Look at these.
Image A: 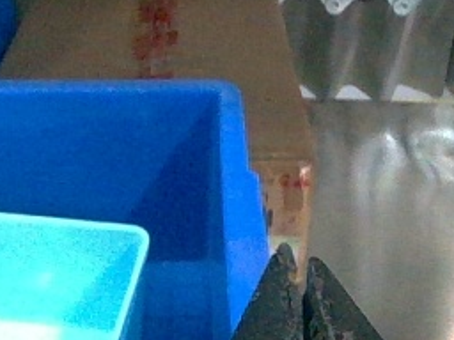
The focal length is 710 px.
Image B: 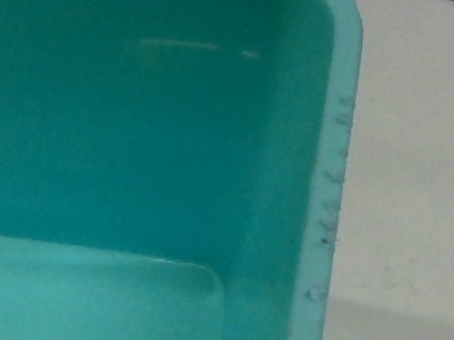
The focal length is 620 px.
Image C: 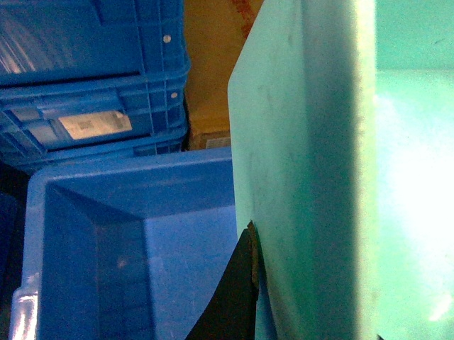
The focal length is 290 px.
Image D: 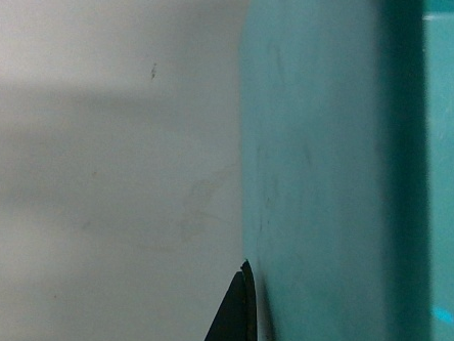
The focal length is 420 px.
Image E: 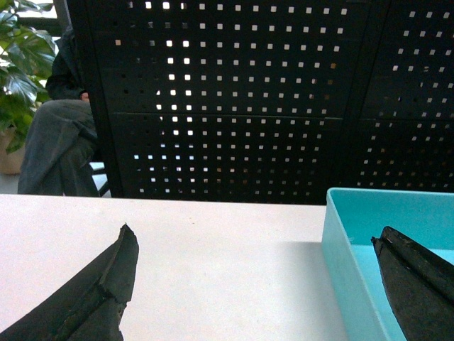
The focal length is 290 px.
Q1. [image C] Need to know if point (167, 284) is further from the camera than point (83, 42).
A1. Yes.

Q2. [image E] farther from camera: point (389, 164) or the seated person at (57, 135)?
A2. The more distant is the seated person at (57, 135).

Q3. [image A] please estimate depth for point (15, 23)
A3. About 1019 mm from the camera.

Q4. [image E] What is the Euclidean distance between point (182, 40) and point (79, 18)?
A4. roughly 210 mm

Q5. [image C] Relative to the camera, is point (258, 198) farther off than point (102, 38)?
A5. No.

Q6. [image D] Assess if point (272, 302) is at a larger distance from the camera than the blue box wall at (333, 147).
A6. Yes.

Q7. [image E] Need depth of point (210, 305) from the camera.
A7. Looks like 349 mm.

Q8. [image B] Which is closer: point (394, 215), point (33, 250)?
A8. Point (33, 250) is nearer.

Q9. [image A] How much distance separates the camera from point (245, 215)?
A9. 409 mm from the camera.

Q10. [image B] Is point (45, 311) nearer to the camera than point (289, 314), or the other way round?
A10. Point (289, 314) is closer.

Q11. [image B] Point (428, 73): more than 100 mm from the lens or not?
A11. Yes.

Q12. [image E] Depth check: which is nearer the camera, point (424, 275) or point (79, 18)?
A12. Point (424, 275) is in front.

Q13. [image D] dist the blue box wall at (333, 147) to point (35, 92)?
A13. Close to 106 mm.

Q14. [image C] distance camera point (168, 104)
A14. Close to 452 mm.

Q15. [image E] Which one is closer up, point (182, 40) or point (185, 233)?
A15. Point (185, 233) is closer to the camera.

